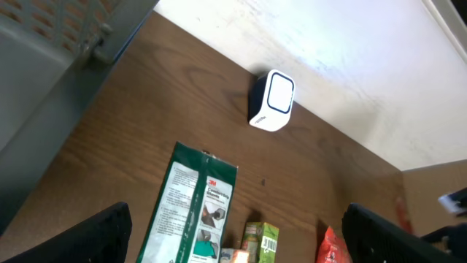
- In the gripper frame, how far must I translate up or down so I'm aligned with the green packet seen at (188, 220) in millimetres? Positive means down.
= 233
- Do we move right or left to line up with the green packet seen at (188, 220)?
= left
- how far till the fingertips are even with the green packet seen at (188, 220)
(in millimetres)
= 218
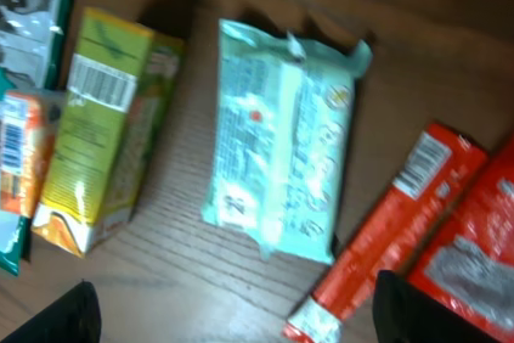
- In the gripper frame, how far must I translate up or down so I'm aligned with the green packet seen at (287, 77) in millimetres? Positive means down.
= -28
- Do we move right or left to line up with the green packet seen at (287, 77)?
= right
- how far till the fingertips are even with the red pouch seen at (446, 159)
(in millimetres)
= 120
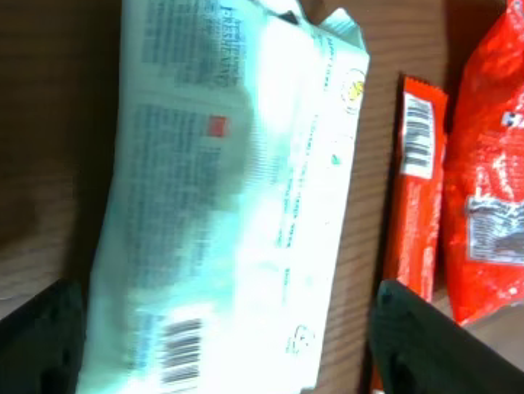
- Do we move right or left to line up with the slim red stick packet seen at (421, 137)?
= right
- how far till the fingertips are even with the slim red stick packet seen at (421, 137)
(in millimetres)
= 101
